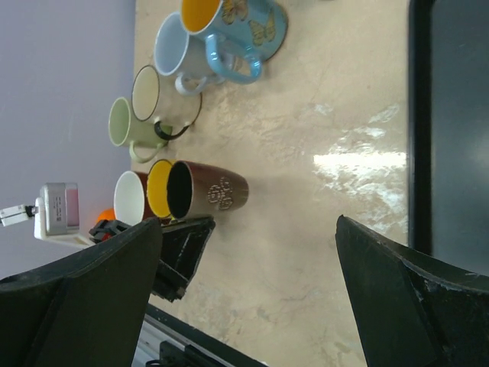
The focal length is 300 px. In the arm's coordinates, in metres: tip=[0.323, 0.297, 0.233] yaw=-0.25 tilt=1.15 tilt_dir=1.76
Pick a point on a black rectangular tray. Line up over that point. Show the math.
Black rectangular tray: at (459, 115)
Where the gripper would land: (396, 220)
Error right in the picture ≈ 0.060 m
Error up in the picture ≈ 0.095 m
Picture right, in the arm's axes = (cos(yaw), sin(yaw)) = (cos(-0.25), sin(-0.25)) = (0.969, -0.247)
Picture up, in the arm's axes = (-sin(yaw), cos(yaw)) = (0.247, 0.969)
Move = error right × picture right + error up × picture up = 0.060 × (0.969, -0.247) + 0.095 × (0.247, 0.969) = (0.082, 0.077) m
Goal = tip + move = (0.323, 0.297) + (0.082, 0.077) = (0.405, 0.374) m
Length of the move = √(0.082² + 0.077²) = 0.112 m
Lined up to begin with (within 0.02 m)? 0.112 ≥ 0.02, so no
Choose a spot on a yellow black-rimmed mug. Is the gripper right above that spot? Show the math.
Yellow black-rimmed mug: at (158, 189)
Where the gripper would land: (396, 220)
Error right in the picture ≈ -0.327 m
Error up in the picture ≈ 0.045 m
Picture right, in the arm's axes = (cos(yaw), sin(yaw)) = (cos(-0.25), sin(-0.25)) = (0.969, -0.247)
Picture up, in the arm's axes = (-sin(yaw), cos(yaw)) = (0.247, 0.969)
Move = error right × picture right + error up × picture up = -0.327 × (0.969, -0.247) + 0.045 × (0.247, 0.969) = (-0.306, 0.124) m
Goal = tip + move = (0.323, 0.297) + (-0.306, 0.124) = (0.017, 0.421) m
Length of the move = √((-0.306)² + 0.124²) = 0.330 m
Lined up (within 0.02 m)? 0.330 ≥ 0.02, so no
